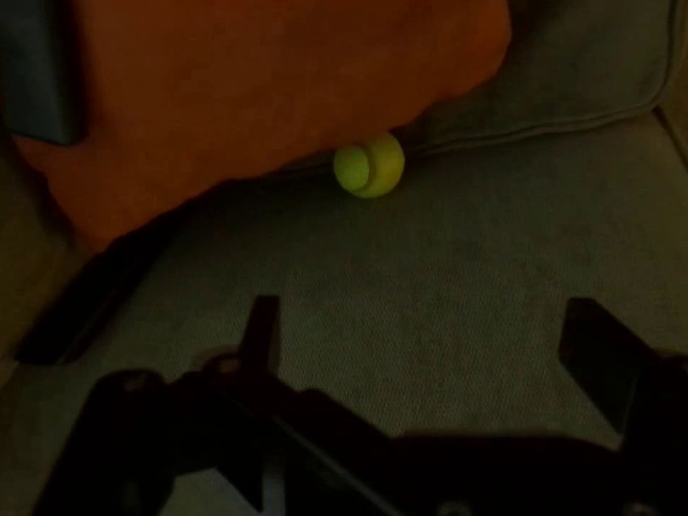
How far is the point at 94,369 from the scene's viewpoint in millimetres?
426

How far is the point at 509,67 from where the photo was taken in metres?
0.428

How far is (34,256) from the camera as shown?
395mm

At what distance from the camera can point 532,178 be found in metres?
0.444

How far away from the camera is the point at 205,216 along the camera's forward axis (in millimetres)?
513

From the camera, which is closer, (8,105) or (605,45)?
(8,105)

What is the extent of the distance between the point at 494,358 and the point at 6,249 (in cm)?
35.9

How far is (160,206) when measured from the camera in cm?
36.5

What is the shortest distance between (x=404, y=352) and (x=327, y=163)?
0.194m

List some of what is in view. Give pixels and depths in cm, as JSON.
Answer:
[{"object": "yellow-green ball", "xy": [369, 165], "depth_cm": 42.4}]

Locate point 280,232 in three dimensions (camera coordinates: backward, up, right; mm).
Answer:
(-475, 23, -58)

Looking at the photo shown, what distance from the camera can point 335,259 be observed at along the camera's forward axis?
0.440m

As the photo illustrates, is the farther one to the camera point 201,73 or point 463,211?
point 463,211

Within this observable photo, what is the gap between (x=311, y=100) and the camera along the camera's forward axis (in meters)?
0.317

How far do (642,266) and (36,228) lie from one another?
0.446m

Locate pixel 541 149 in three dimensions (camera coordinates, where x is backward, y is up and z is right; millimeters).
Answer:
(-463, 94, 170)

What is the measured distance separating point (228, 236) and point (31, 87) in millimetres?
223

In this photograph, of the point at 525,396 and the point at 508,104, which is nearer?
the point at 525,396
